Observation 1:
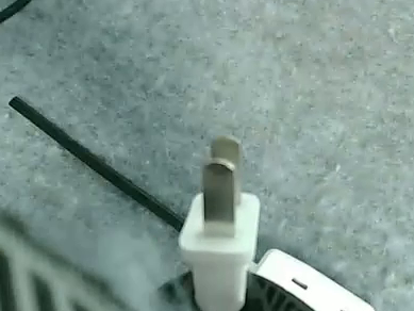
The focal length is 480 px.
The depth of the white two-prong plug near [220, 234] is ten centimetres.
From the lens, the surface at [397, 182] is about twenty-two centimetres away.
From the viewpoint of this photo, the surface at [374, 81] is twenty-four centimetres away.
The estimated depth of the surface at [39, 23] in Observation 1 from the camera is twenty-five centimetres.
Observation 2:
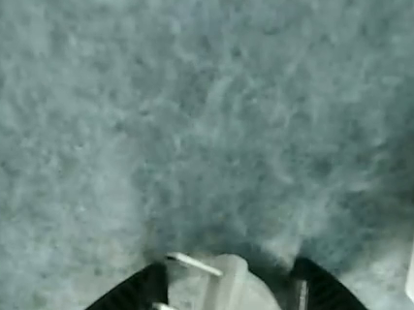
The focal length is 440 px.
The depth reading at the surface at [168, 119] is ten centimetres.
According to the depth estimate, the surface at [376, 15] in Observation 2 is nine centimetres from the camera.
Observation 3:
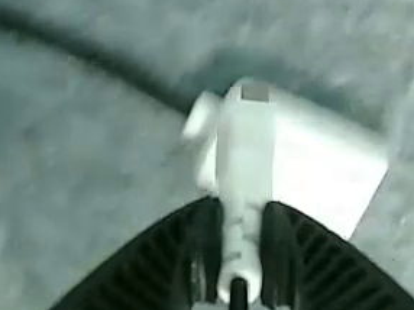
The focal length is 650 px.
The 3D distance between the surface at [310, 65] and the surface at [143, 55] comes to five centimetres.
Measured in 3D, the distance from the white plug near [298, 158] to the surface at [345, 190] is two centimetres.
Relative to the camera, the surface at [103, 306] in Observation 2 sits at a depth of nine centimetres.
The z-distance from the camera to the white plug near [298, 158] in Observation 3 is nineteen centimetres.
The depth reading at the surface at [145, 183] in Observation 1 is twenty-two centimetres.
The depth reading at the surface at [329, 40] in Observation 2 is nine centimetres.
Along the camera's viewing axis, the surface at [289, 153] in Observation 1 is twenty-two centimetres out.
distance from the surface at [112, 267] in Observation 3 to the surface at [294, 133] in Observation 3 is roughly nine centimetres
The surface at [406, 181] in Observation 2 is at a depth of eleven centimetres.
